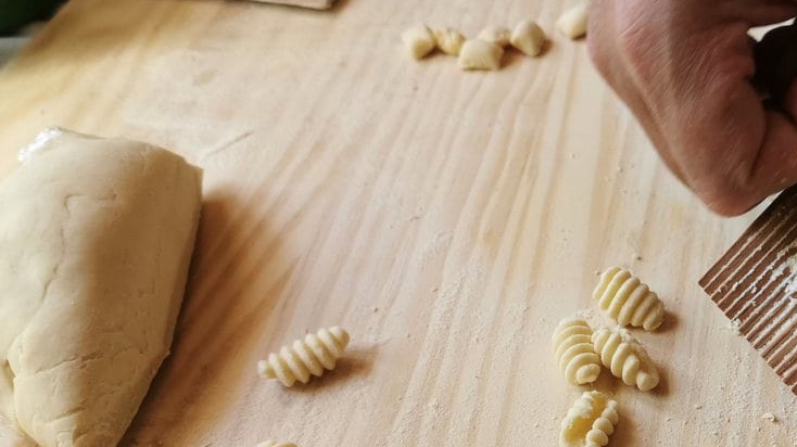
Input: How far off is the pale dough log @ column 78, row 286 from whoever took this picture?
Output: approx. 44.9cm
